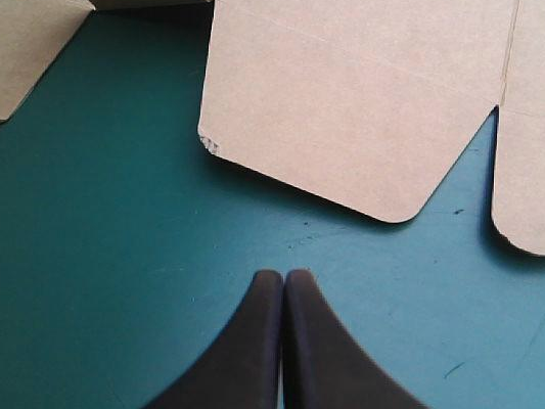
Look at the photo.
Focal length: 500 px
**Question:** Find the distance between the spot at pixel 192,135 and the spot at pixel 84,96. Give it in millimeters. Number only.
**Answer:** 74

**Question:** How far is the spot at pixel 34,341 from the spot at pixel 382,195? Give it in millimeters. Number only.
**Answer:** 183

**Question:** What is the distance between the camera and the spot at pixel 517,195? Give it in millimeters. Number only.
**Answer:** 266

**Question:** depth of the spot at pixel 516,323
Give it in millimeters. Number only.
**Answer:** 237

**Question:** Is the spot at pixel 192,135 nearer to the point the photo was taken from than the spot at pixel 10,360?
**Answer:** no

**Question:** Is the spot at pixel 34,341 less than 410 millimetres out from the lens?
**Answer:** yes

